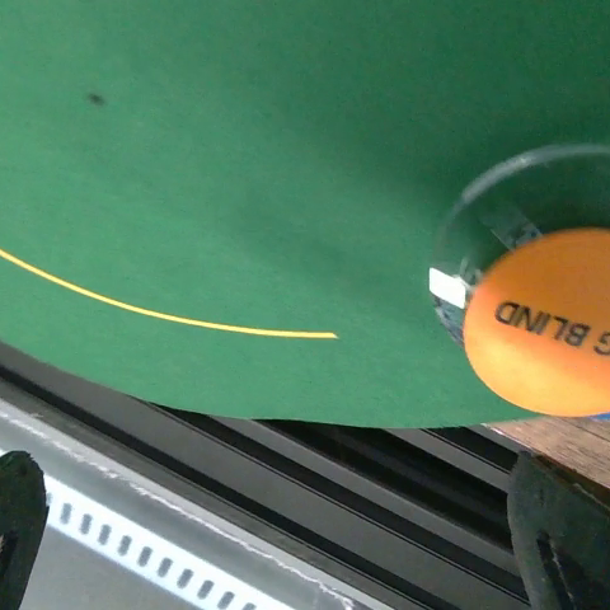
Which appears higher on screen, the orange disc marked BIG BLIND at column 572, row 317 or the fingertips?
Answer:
The orange disc marked BIG BLIND at column 572, row 317
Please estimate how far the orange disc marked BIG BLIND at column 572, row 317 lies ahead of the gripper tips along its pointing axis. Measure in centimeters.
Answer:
3.0 cm
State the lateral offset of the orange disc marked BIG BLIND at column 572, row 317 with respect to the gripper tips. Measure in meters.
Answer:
Right 0.067 m
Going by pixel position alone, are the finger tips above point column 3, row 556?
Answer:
Yes
